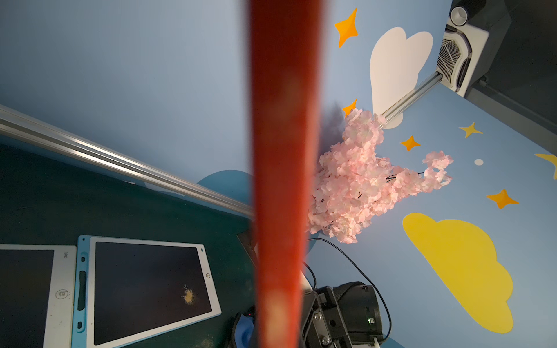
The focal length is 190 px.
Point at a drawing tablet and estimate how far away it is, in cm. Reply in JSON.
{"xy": [146, 291], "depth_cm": 37.0}
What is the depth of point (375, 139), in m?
0.455
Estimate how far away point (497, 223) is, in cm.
53.2
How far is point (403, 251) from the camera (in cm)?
62.6
